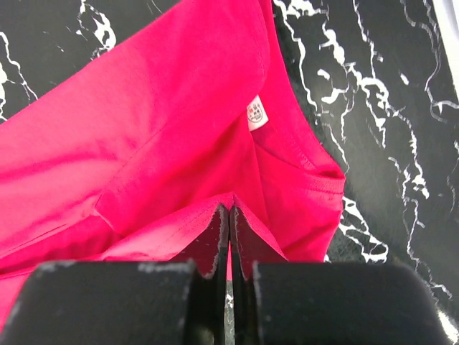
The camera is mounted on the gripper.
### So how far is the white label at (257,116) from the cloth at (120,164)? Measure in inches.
5.3 inches.

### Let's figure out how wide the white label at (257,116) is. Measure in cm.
1.6 centimetres.

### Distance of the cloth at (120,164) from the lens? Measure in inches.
10.4 inches.

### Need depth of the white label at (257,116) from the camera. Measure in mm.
245 millimetres.

